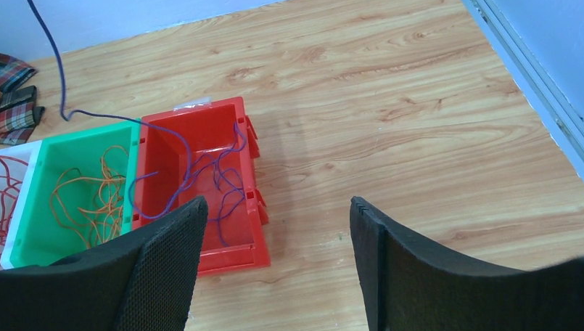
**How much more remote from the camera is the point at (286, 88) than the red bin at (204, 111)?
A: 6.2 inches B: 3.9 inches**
B

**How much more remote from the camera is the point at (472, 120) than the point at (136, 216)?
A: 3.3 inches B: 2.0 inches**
A

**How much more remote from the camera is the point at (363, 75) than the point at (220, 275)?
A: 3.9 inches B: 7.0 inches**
A

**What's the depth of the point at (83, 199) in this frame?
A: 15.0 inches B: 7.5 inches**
A

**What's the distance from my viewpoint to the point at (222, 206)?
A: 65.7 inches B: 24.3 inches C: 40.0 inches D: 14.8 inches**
D

